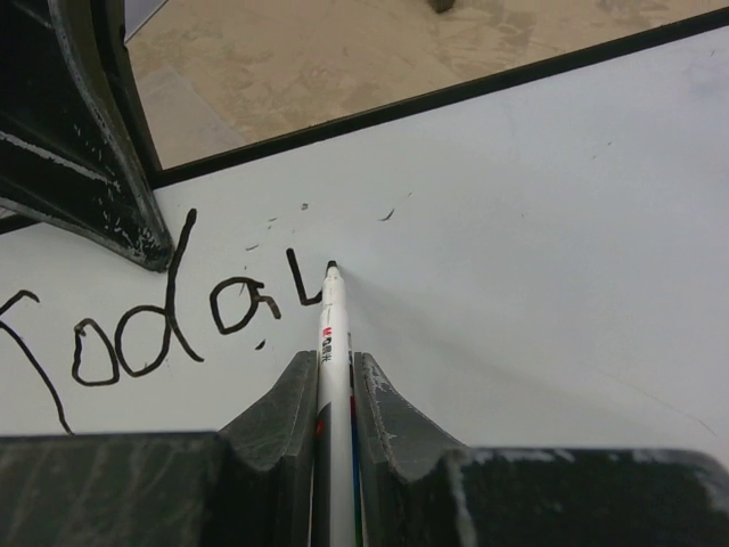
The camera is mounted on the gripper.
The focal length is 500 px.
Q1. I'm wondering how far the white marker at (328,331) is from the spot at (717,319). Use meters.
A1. 0.14 m

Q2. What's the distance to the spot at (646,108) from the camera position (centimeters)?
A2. 17 cm

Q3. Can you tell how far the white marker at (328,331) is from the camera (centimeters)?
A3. 15 cm

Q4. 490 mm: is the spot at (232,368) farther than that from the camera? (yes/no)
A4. No

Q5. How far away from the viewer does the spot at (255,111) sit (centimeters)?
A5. 51 cm

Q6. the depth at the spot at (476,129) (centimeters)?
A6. 17 cm

